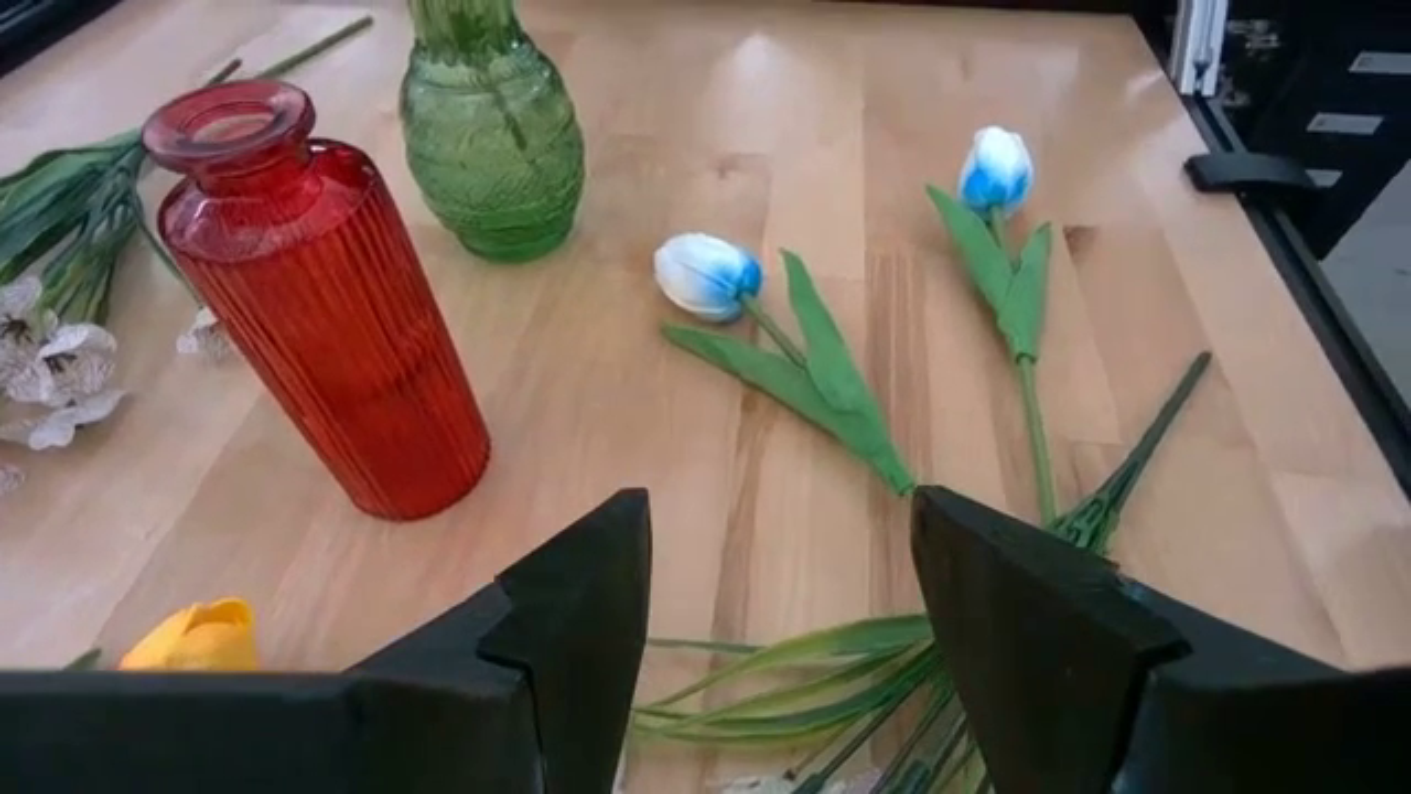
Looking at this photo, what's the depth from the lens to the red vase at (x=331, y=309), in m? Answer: Close to 0.177 meters.
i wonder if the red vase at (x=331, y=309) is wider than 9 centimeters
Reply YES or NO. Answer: NO
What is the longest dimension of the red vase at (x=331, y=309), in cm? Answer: It's 13.8 centimeters long.
